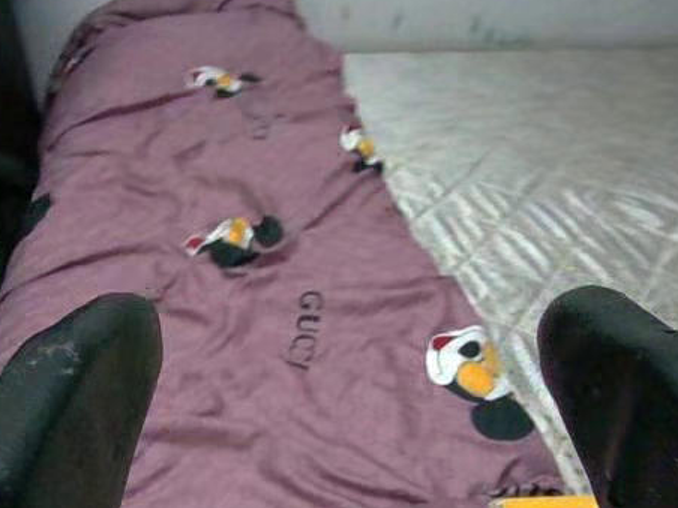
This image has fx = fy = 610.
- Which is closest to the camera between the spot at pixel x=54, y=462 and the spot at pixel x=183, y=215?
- The spot at pixel x=54, y=462
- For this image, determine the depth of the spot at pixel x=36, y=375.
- 6.7 cm
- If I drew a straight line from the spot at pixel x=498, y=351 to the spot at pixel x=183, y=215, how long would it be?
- 39.0 cm
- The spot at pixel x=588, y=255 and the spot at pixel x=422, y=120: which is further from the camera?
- The spot at pixel x=422, y=120
